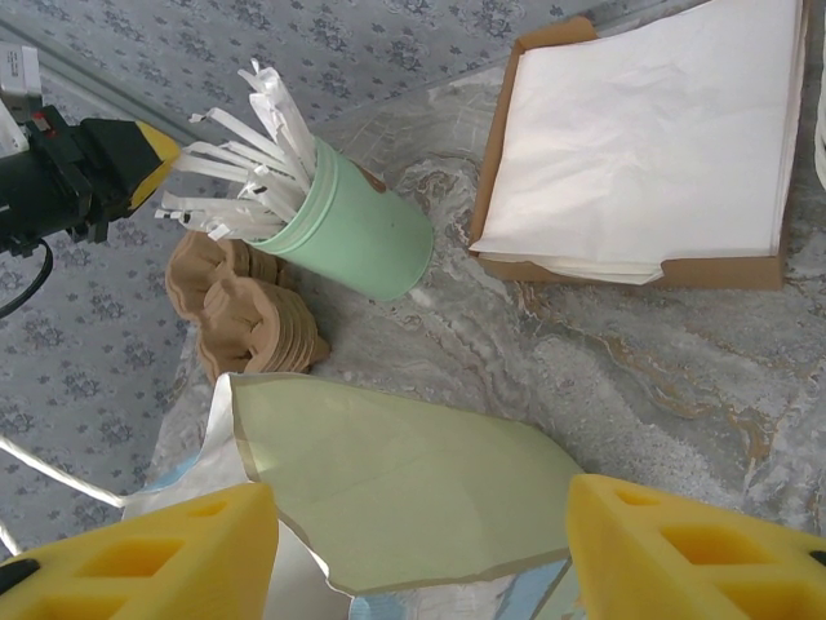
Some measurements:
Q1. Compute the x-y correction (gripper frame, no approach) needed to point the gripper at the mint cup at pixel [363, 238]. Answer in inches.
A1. Aligning the claw with the mint cup at pixel [363, 238] in the tool frame takes 1.7 in to the left and 2.3 in down.

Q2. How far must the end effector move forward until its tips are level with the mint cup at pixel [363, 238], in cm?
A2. About 35.4 cm along the axis.

